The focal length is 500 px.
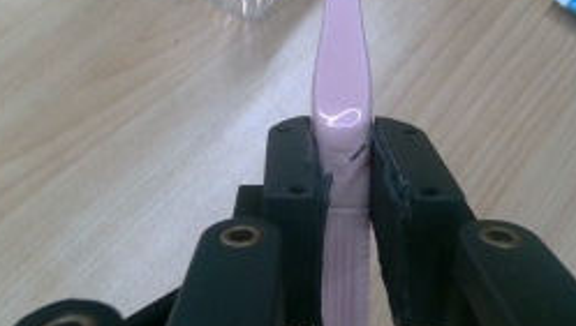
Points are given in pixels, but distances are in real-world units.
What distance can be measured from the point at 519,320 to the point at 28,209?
0.689 feet

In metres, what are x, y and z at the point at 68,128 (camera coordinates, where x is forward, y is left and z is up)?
(0.229, 0.098, 0.015)

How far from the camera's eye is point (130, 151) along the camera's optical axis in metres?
0.227

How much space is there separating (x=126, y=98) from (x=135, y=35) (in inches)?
1.30

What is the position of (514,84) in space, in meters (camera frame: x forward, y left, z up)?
(0.248, -0.114, 0.040)

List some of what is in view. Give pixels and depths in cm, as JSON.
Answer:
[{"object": "toothbrush", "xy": [345, 123], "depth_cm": 9.8}]

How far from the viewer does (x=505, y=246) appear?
0.072 metres

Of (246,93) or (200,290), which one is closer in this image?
(200,290)

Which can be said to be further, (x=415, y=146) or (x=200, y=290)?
(x=415, y=146)

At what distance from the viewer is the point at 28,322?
6.3 centimetres

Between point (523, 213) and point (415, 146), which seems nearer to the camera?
point (415, 146)

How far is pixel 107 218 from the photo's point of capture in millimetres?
217

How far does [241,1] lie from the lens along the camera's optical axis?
9.29 inches

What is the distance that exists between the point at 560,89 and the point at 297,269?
222 millimetres

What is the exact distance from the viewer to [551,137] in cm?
24.0

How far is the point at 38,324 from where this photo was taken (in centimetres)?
6.3

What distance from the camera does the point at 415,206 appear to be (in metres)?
0.079

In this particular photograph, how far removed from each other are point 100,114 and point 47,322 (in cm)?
18.2
